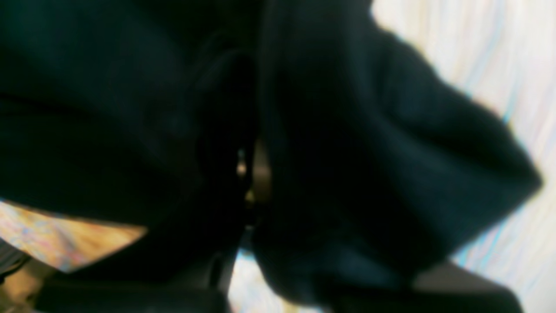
depth to the spot at x=121, y=237: 18 cm
depth to the spot at x=418, y=48: 15 cm
depth to the spot at x=402, y=45: 14 cm
depth to the spot at x=510, y=74: 16 cm
depth to the spot at x=448, y=76: 15 cm
